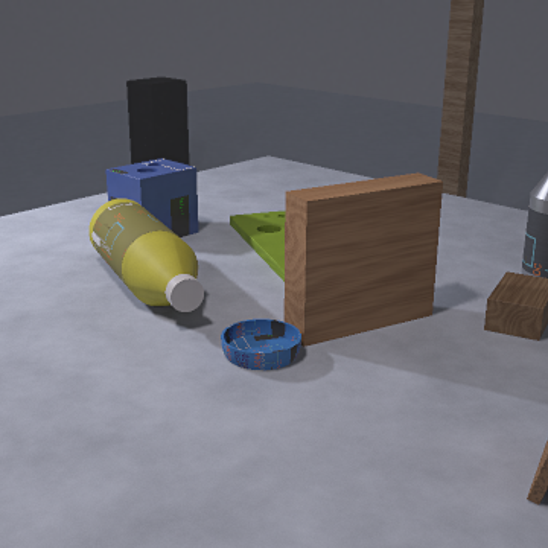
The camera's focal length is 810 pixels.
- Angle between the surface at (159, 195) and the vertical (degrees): 0
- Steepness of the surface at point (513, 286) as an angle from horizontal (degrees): 0
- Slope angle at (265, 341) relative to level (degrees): 1
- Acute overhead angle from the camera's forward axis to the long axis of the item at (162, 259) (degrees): 26
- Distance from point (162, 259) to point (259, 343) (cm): 11.7
